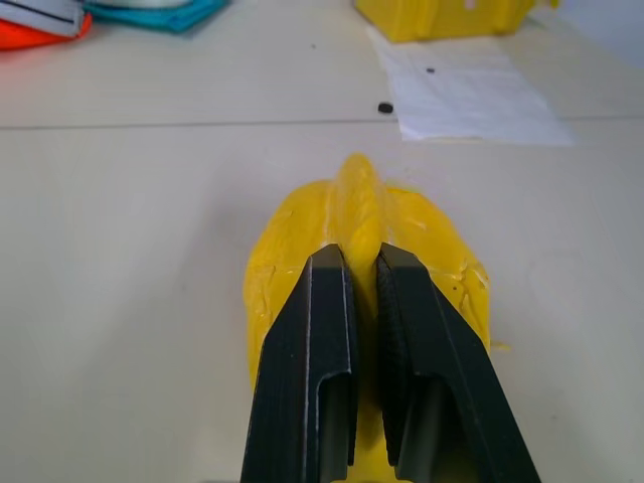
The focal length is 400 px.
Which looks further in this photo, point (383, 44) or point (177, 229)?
point (383, 44)

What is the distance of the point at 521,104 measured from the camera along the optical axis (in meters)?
0.30

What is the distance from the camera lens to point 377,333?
75 mm

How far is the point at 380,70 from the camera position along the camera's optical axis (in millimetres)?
323

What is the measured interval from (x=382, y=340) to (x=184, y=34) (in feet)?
1.20

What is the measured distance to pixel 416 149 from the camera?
25.0 centimetres

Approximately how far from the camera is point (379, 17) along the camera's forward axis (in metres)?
0.36

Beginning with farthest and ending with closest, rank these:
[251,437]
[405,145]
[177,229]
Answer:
[405,145]
[177,229]
[251,437]

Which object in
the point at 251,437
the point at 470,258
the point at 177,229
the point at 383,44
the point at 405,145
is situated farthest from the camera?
the point at 383,44

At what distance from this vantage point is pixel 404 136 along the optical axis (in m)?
0.26

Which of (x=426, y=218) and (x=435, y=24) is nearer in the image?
(x=426, y=218)

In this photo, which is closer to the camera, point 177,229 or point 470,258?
point 470,258

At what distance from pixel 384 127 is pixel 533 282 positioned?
14.1cm

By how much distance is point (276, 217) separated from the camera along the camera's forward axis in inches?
5.01

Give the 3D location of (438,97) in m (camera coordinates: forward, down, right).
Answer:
(0.300, -0.109, 0.092)

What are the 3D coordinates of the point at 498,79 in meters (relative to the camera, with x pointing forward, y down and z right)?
(0.327, -0.134, 0.151)

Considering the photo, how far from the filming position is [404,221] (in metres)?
0.12

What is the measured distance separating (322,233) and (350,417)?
0.06 meters

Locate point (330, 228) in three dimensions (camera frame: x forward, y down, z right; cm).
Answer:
(10.9, -0.3, 0.4)

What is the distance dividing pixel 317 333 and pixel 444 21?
0.39 metres

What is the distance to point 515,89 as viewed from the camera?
317mm

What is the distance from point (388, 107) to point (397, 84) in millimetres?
39

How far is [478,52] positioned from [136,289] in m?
0.36
